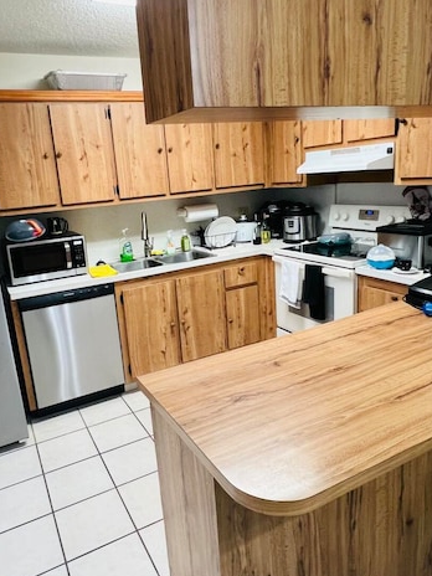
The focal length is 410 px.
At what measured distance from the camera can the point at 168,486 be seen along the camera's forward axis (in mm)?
1318

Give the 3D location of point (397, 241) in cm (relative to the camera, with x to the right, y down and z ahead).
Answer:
(113, -30, 266)

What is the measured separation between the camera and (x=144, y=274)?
9.58 ft

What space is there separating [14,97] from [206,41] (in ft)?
7.07

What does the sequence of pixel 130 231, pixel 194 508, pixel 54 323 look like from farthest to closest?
1. pixel 130 231
2. pixel 54 323
3. pixel 194 508

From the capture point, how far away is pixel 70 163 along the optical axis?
106 inches

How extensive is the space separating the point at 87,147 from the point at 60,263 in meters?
0.83

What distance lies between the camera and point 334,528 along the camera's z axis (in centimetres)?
127

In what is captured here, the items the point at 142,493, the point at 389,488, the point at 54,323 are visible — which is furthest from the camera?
the point at 54,323

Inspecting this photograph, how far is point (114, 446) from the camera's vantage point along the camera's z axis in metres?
2.49

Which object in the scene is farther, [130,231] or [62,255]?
[130,231]

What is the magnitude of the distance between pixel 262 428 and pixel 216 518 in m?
0.24

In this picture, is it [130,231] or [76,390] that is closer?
[76,390]

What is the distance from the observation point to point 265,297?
3506 millimetres

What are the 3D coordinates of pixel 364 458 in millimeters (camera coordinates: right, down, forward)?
(295, 343, 875)

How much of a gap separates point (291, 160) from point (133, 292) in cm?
166

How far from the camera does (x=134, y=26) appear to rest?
238 cm

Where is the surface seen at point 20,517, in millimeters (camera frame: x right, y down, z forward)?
(-968, 1114, 1989)

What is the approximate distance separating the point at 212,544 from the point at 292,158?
2.89 meters

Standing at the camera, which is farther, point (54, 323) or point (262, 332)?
point (262, 332)

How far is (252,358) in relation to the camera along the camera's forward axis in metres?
1.37

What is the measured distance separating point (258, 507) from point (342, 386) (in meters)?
0.48

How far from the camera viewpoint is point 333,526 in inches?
49.9
